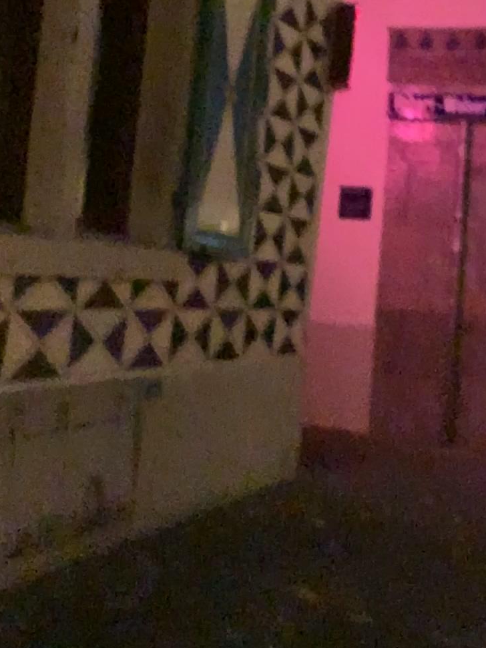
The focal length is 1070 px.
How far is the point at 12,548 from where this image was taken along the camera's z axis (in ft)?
13.3

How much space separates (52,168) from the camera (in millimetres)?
4189

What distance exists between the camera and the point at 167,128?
4.86m

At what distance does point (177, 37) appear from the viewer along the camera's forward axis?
4829 millimetres

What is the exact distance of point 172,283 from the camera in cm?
502

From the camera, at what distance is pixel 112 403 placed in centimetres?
467

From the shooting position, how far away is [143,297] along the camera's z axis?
4779 mm

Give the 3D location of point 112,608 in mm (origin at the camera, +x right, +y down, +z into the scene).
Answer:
(-448, 982, 3939)

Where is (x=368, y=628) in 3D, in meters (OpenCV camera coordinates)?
(0.45, 1.07, 3.93)

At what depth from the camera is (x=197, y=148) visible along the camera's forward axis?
193 inches

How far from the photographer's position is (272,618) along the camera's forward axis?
13.0ft
